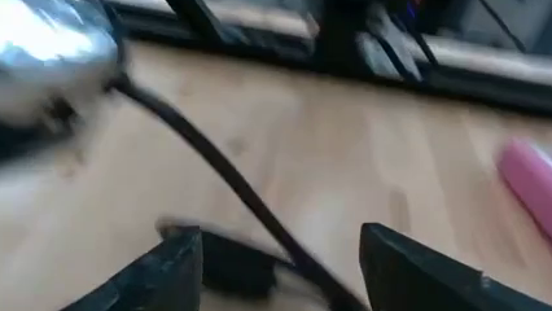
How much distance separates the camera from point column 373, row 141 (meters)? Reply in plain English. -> Point column 373, row 141 is at a depth of 0.376 m.
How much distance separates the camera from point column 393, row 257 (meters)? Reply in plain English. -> Point column 393, row 257 is at a depth of 0.087 m.
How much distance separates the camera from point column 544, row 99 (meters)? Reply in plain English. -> Point column 544, row 99 is at a depth of 0.466 m.
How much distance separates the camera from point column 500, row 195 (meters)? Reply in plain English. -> Point column 500, row 195 is at a depth of 0.341 m.
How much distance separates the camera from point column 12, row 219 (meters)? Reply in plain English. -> Point column 12, row 219 is at a depth of 0.242 m.
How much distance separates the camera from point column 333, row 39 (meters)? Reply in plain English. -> Point column 333, row 39 is at a depth of 0.446 m.
